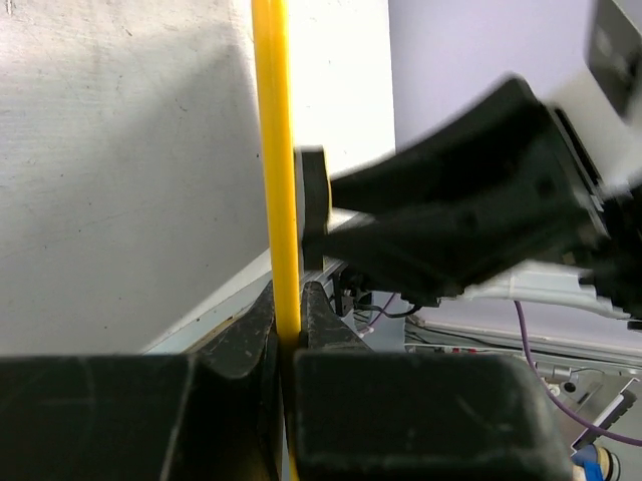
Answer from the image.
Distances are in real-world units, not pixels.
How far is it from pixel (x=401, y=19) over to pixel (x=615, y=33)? ~67.3 cm
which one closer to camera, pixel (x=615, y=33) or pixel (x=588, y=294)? pixel (x=615, y=33)
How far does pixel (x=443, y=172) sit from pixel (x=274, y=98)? ~15.8 cm
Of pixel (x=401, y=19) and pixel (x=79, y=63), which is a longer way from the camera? pixel (x=401, y=19)
